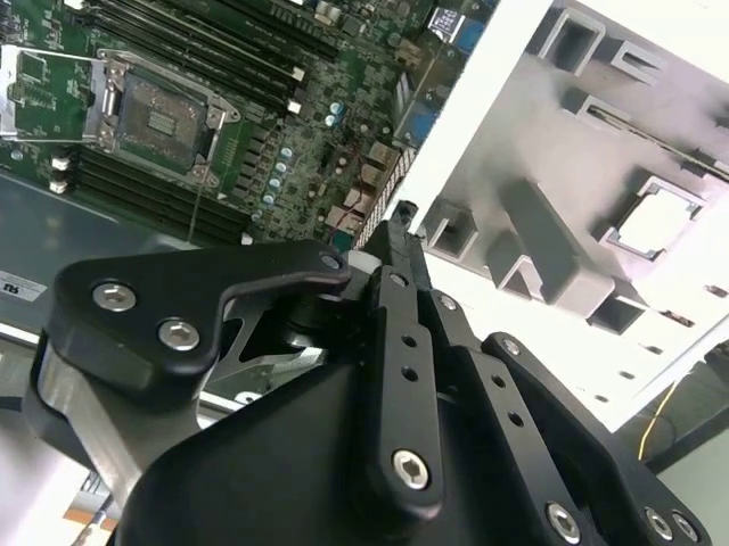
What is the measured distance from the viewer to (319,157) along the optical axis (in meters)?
0.34

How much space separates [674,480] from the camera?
1.74 meters

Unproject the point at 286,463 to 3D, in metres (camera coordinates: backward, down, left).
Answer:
(-0.063, 0.027, 0.011)

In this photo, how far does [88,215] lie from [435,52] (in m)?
0.30

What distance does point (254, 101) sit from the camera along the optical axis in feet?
1.05

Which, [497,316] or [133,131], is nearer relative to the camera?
[133,131]

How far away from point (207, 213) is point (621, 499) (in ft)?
1.14

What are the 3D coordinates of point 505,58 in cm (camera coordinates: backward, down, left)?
(-16.4, -7.8, -5.2)

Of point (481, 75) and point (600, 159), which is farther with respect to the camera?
point (600, 159)

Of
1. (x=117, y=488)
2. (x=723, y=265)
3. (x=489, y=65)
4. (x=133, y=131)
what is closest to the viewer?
(x=117, y=488)

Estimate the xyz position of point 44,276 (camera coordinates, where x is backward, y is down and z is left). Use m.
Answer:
(-0.294, 0.004, 0.209)

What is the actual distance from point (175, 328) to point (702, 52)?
389 millimetres

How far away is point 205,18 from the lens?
29.3cm

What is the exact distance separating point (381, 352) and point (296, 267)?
0.03 meters

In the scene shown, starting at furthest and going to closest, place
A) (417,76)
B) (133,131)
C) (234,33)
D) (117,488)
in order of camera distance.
(133,131) > (234,33) > (417,76) > (117,488)

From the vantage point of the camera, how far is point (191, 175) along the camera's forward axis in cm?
35.1

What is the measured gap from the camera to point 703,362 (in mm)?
1527

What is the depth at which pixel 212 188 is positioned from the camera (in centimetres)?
35.9

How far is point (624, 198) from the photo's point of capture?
36.1 centimetres

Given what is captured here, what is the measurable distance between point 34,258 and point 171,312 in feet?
0.97

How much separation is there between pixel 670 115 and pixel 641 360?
0.25 meters

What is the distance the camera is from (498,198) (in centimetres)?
36.7

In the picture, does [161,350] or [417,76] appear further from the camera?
[417,76]
